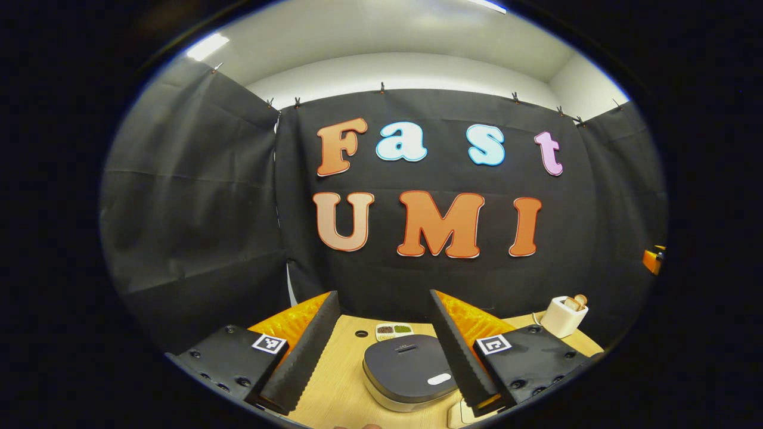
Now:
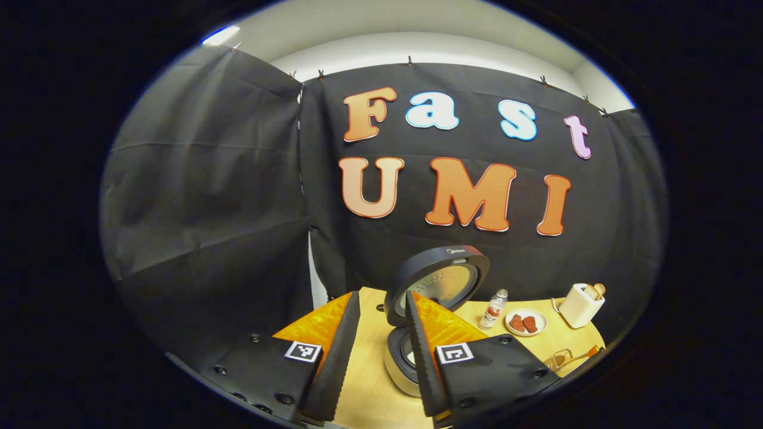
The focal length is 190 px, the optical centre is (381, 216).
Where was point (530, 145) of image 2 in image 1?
[498, 170]
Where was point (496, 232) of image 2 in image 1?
[467, 258]
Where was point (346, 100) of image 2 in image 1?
[319, 132]
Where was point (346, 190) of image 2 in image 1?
[321, 225]
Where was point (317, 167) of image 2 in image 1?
[292, 200]
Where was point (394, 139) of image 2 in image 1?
[364, 173]
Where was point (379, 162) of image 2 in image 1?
[350, 197]
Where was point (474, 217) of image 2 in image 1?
[444, 246]
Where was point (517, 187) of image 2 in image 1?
[486, 214]
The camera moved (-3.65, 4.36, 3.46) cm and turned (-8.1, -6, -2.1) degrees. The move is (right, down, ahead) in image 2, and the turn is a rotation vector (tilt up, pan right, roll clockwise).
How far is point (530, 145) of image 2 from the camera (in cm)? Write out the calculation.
Match in image 1: (498, 170)
Lens distortion: too large to triangulate
Estimated depth ≈ 57.6 cm
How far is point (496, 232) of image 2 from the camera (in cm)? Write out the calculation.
Match in image 1: (467, 258)
Lens distortion: too large to triangulate
Estimated depth ≈ 68.5 cm
